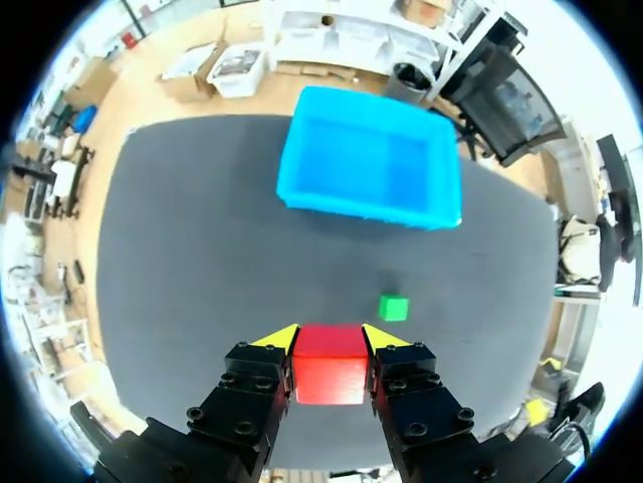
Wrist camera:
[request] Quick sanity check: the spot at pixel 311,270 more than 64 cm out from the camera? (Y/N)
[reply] N
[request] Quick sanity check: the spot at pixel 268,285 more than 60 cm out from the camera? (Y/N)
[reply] N
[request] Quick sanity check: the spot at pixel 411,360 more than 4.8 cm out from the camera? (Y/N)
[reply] Y
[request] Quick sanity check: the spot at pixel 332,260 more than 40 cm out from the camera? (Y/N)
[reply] N
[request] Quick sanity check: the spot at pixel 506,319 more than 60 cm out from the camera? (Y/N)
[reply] N
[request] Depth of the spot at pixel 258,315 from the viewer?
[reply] It's 269 mm away.
